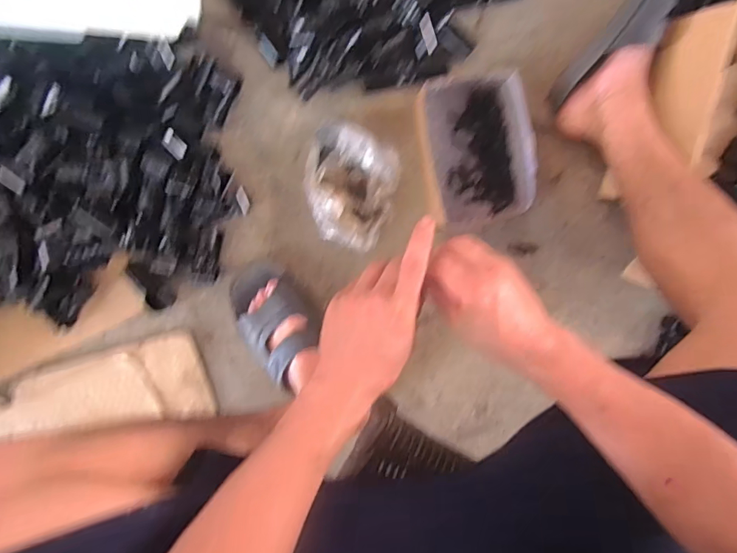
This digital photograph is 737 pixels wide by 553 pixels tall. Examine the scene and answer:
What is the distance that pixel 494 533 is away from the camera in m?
0.450

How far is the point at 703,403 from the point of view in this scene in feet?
1.355

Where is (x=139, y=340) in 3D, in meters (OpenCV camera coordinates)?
(-0.339, 0.096, 0.717)

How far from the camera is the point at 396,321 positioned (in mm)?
387

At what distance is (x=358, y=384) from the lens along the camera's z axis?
0.399 metres

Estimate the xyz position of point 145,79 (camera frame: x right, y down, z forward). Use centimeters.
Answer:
(-29.7, -26.6, 63.6)

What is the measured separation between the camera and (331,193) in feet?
2.210

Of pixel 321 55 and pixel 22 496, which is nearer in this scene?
pixel 22 496

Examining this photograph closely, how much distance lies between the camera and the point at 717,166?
2.188ft

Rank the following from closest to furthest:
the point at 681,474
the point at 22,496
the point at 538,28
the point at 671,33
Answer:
the point at 681,474, the point at 22,496, the point at 671,33, the point at 538,28

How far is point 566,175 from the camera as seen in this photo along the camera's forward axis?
0.679 meters

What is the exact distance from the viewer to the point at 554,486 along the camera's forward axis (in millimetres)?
435

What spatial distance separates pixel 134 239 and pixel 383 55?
0.436 metres

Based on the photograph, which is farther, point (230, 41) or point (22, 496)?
point (230, 41)

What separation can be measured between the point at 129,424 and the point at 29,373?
425mm

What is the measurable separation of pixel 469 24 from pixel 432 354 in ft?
1.675

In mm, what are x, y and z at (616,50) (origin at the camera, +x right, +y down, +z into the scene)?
(346, -314, 586)

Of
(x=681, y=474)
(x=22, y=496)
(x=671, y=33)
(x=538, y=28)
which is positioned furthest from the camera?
(x=538, y=28)

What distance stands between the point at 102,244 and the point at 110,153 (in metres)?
0.127

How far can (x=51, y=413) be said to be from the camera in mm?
733

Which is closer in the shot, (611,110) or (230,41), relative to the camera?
(611,110)

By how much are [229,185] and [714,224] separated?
61.8cm

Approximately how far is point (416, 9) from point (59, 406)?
782 mm
